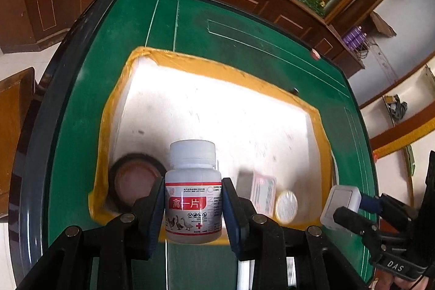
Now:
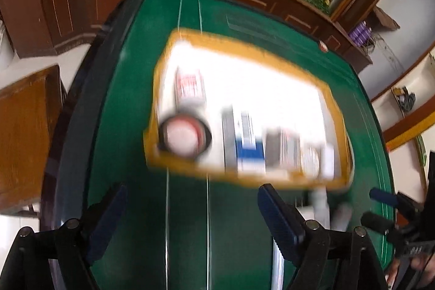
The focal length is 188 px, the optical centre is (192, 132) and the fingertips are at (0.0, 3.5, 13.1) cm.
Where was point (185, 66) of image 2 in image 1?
[146, 90]
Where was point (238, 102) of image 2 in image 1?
[207, 133]
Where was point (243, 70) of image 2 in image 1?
[217, 92]
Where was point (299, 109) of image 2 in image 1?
[281, 137]
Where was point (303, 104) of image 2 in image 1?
[286, 131]
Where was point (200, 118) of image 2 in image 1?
[156, 160]
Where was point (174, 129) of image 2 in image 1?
[126, 173]
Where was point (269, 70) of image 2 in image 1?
[248, 91]
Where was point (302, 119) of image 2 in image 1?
[282, 151]
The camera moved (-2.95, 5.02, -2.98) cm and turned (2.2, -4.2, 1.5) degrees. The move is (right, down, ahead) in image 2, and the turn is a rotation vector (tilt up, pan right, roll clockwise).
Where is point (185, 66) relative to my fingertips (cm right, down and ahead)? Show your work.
In image 1: (146, 90)
Lens distortion: small
Corrected for the turn = (146, 90) rotated by (-2.2, 4.2, -1.5) degrees = (160, 99)
Parallax in y = 99 - 66 = 33 px
Pixels from centre = 99 - 132 = -33 px
Depth = (focal length * move down - pixels from centre * move ahead) / parallax = (188 * 5.02 - (-33) * (-2.98)) / 33 = (943.76 - 98.34) / 33 = 845.42 / 33 = 25.6 cm
Right of the camera: about -0.9 cm
Down from the camera: about -9.5 cm
Offset = (right, down, depth) - fingertips = (-0.9, -9.5, 25.6) - (0.0, 3.5, 13.1) = (-0.9, -13.0, 12.5) cm
Between the fingers? no
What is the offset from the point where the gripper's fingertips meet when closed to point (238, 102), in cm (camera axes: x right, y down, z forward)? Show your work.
In image 1: (207, 133)
Lens distortion: small
Corrected for the turn = (207, 133) rotated by (-2.2, 4.2, -1.5) degrees = (221, 140)
Parallax in y = 140 - 102 = 38 px
Pixels from centre = 140 - 132 = 8 px
Depth = (focal length * move down - pixels from centre * move ahead) / parallax = (188 * 5.02 - 8 * (-2.98)) / 38 = (943.76 - (-23.84)) / 38 = 967.6 / 38 = 25.5 cm
Right of the camera: about 6.5 cm
Down from the camera: about -4.2 cm
Offset = (right, down, depth) - fingertips = (6.5, -4.2, 25.5) - (0.0, 3.5, 13.1) = (6.5, -7.7, 12.4) cm
Between the fingers? no
